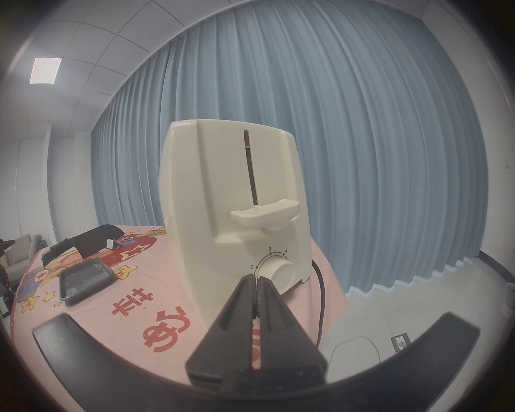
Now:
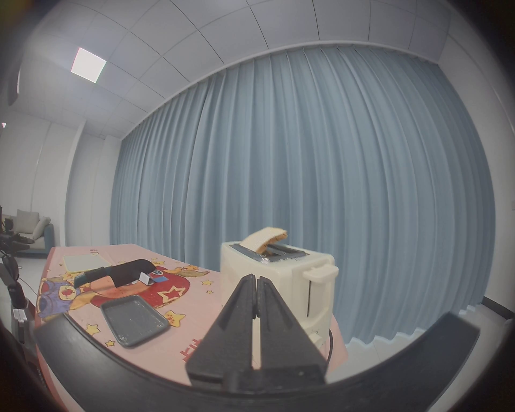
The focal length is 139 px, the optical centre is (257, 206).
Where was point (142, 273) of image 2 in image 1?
[108, 240]
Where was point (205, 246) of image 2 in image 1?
hidden
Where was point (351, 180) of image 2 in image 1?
[330, 119]
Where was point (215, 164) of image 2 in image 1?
hidden
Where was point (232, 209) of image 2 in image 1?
hidden
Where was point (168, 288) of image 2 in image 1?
[132, 248]
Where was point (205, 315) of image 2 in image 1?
[158, 263]
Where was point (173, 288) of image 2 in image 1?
[137, 247]
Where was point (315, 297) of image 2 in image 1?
[265, 186]
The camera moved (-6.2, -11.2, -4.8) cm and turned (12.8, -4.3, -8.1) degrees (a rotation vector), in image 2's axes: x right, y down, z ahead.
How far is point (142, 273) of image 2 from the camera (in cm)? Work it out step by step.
In image 1: (108, 240)
Lens distortion: too large to triangulate
Depth ≈ 33.1 cm
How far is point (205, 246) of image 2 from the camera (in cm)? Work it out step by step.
In image 1: hidden, so can't triangulate
Depth ≈ 111.1 cm
